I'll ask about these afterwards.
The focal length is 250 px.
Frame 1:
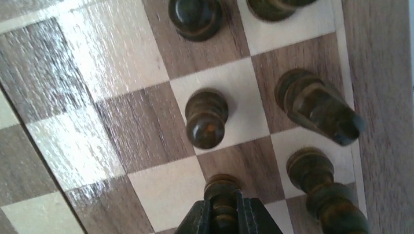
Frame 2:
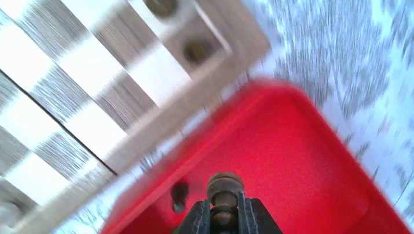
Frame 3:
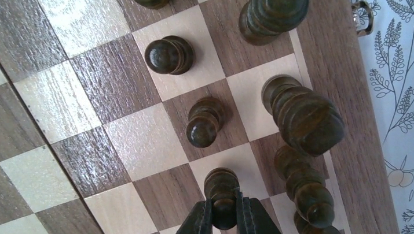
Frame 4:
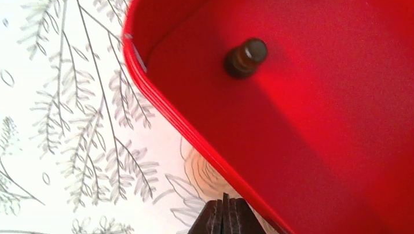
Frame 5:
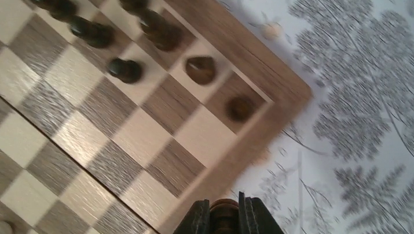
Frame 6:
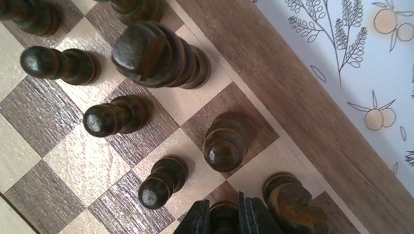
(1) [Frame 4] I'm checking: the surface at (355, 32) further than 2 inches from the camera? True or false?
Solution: true
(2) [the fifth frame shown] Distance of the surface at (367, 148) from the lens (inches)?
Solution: about 7.2 inches
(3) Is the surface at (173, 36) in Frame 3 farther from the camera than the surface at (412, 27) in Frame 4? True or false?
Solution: false
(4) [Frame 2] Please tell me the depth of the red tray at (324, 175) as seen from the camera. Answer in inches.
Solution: about 8.7 inches
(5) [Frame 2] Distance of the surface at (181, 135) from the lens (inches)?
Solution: about 8.1 inches
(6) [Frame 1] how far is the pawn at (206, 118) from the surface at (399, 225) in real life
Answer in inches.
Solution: about 4.2 inches
